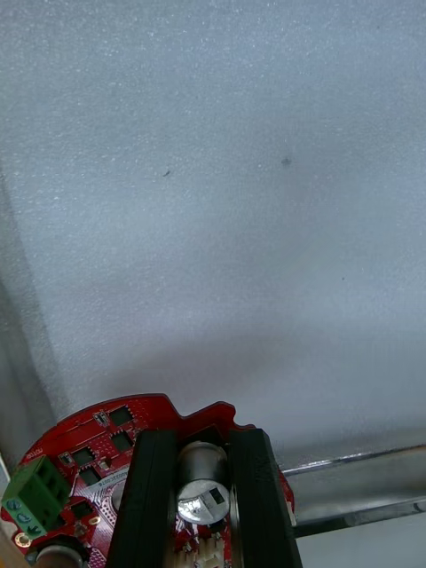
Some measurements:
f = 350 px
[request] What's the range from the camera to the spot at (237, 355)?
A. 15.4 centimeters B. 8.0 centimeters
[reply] A
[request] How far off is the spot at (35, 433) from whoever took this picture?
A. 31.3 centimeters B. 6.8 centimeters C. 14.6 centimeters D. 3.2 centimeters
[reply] C
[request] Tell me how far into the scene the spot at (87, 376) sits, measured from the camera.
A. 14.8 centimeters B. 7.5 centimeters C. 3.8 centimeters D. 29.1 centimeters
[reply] A
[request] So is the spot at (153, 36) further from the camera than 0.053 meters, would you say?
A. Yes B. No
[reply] A
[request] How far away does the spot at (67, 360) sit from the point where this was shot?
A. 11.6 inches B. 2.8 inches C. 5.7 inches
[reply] C
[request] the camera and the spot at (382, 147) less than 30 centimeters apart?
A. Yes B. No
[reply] A
